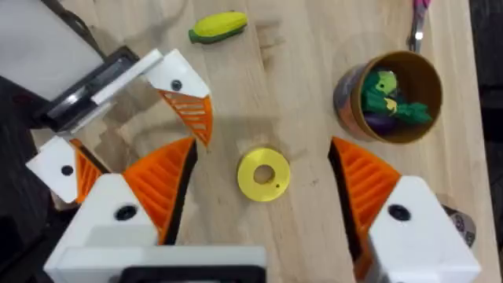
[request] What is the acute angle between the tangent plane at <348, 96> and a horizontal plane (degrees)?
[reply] 84
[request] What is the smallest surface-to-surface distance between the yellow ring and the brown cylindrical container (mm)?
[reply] 109
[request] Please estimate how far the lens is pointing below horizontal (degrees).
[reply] 78
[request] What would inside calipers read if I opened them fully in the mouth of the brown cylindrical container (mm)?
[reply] 134
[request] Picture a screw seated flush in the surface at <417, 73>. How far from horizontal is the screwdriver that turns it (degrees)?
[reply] 6
